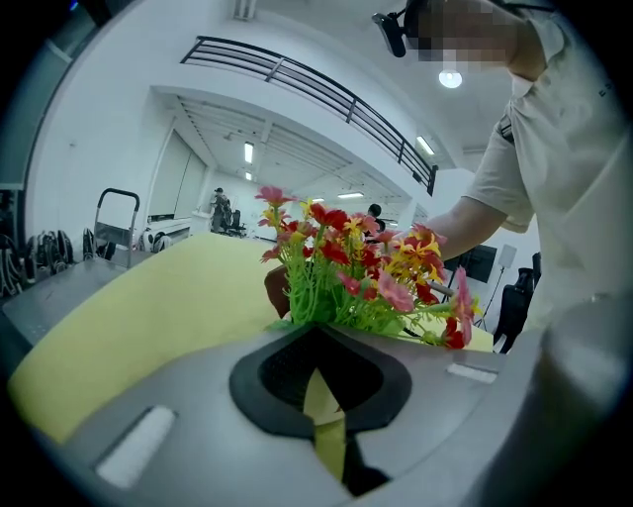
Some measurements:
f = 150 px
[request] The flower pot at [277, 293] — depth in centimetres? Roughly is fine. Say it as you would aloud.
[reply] nineteen centimetres
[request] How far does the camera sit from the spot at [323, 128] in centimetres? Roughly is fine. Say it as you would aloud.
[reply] one hundred ninety-six centimetres
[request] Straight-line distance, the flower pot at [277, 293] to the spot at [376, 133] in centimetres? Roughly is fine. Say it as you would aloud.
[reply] three hundred sixty-eight centimetres
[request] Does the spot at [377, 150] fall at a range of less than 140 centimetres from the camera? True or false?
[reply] false
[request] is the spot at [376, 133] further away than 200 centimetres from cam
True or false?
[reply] true
